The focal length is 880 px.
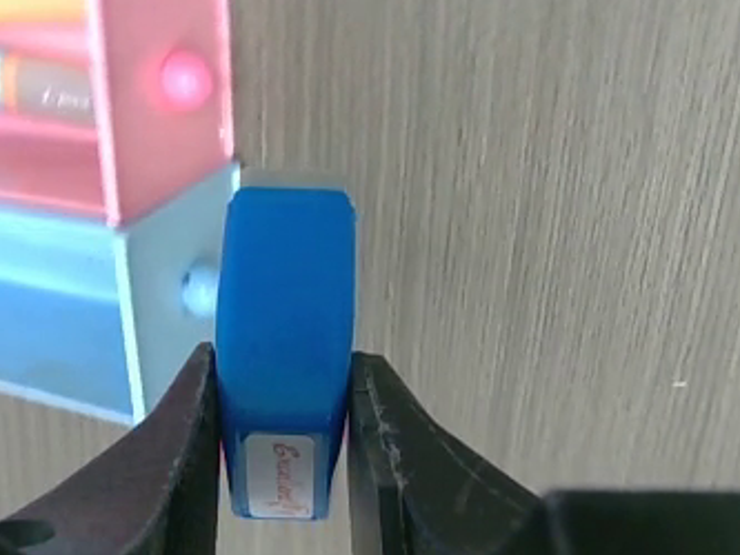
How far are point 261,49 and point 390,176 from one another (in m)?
0.064

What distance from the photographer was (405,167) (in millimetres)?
304

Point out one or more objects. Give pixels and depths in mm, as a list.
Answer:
- white label [285, 471]: 136 mm
- blue block [285, 303]: 129 mm

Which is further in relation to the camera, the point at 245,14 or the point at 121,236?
the point at 245,14

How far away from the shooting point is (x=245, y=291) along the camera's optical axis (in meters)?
0.129

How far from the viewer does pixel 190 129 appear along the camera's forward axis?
0.294 metres

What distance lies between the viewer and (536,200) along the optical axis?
0.293 metres

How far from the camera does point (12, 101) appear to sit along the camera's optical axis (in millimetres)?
328

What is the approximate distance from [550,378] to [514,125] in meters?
0.091

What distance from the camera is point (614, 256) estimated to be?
0.291 metres

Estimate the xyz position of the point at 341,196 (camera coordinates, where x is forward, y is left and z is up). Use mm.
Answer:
(140, 5, 13)

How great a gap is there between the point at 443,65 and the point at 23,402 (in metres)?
0.266

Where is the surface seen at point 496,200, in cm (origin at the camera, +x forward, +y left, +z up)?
(29.7, -4.2, 2.6)

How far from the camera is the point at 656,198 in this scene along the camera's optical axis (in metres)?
0.279

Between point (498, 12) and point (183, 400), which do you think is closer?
point (183, 400)

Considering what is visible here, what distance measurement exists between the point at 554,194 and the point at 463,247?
37 mm

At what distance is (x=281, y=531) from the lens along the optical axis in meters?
0.386

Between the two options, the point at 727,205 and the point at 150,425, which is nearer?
the point at 150,425
